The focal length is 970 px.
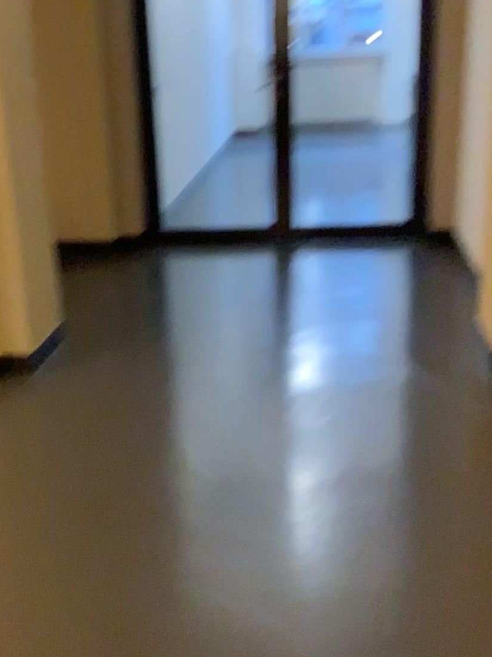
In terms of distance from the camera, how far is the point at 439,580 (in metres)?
2.48

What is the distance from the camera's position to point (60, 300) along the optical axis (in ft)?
15.7

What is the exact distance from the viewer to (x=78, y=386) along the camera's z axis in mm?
3971

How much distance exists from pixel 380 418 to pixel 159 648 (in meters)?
1.53

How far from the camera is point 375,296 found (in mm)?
4775

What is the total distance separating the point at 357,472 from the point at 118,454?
845 millimetres

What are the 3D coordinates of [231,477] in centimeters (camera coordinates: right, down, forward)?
(-5, 49, 315)

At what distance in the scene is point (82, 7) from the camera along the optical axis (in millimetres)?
4191

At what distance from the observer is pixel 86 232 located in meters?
4.48

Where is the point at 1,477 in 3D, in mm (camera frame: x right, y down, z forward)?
(-836, 507, 3247)

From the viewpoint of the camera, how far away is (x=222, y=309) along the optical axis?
460 centimetres

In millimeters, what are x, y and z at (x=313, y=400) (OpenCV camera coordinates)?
(254, 274, 3687)

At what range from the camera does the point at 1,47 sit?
385 cm

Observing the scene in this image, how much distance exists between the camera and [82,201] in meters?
4.43
